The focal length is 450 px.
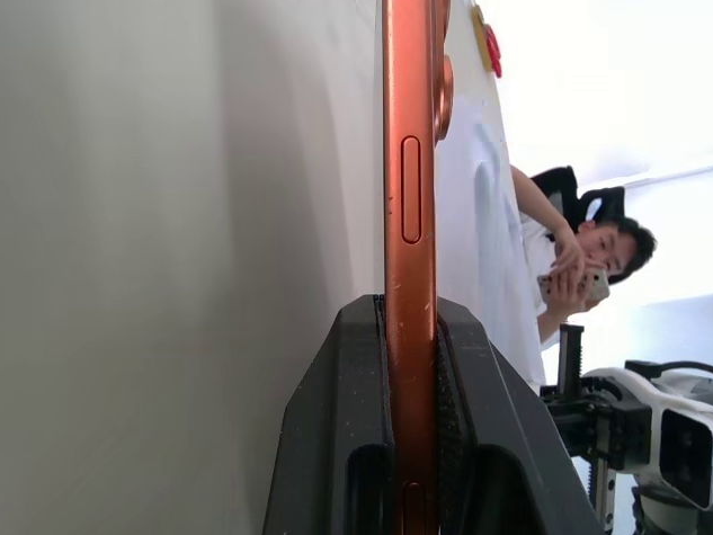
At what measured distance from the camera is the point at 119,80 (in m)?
0.093

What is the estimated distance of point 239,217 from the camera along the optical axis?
4.59 inches

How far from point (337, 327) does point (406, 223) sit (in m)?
0.021

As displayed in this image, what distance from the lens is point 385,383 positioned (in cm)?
6.3

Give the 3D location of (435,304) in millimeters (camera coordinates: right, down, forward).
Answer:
(13, 6, 73)

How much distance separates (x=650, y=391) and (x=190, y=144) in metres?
0.273

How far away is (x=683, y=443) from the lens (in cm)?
22.2

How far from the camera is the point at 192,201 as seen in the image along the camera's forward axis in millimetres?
103

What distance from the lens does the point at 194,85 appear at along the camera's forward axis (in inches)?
4.45

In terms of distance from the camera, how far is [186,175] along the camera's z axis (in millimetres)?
103

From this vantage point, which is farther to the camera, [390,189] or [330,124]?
[330,124]

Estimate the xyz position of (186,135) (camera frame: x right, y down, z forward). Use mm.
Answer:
(-41, -32, 107)

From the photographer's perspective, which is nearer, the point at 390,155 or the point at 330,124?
the point at 390,155

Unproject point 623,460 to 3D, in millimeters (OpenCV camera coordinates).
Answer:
(149, 107, 242)

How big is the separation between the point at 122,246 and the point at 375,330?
5.1 centimetres

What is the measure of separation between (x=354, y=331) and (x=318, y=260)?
7.7 cm

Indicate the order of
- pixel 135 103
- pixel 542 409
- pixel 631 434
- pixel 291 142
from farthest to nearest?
1. pixel 631 434
2. pixel 291 142
3. pixel 135 103
4. pixel 542 409

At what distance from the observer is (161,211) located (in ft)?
0.311

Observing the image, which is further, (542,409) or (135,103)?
(135,103)

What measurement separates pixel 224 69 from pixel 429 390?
106 mm

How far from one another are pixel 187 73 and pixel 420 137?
0.070m

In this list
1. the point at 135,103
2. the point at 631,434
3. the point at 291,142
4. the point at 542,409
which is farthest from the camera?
the point at 631,434

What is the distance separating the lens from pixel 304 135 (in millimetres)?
161
